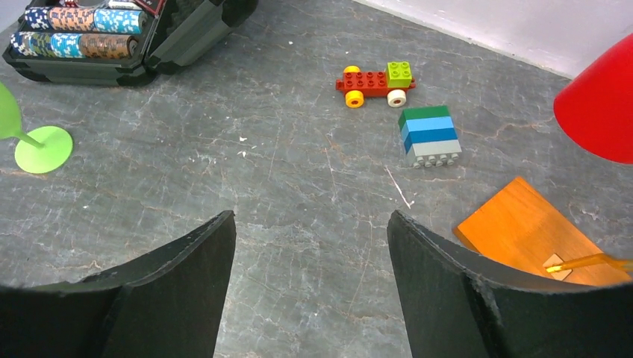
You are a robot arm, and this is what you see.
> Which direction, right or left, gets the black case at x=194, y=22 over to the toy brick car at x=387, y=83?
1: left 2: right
2
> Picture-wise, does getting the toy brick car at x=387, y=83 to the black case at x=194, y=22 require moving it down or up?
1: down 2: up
2
